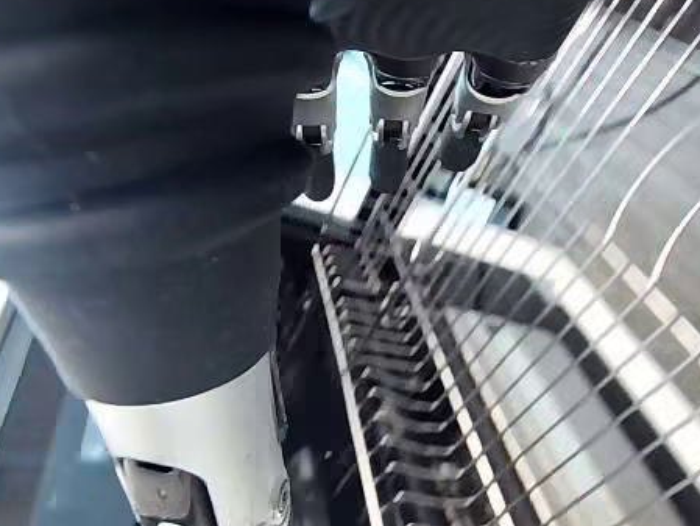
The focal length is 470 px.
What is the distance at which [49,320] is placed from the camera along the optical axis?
0.188 feet

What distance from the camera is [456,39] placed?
0.077m

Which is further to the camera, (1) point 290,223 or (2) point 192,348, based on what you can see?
(1) point 290,223

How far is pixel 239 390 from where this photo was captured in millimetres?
69

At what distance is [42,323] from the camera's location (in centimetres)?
5.8

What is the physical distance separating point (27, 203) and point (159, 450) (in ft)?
0.128

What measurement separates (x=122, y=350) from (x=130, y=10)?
0.039 m

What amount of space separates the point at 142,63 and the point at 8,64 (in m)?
0.011

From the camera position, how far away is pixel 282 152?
2.33 inches

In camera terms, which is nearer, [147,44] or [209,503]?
[147,44]

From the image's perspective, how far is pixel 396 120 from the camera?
6.79 inches

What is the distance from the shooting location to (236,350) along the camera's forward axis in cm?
6.6

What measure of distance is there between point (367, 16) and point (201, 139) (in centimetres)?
3.3

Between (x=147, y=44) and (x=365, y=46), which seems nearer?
(x=147, y=44)

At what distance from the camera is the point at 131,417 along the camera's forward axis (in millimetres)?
65

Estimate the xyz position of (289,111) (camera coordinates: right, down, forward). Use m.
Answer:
(-0.007, -0.018, 0.059)

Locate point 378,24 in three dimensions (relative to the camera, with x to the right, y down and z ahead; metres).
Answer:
(0.004, -0.034, 0.071)

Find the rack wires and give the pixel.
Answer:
(527,372)
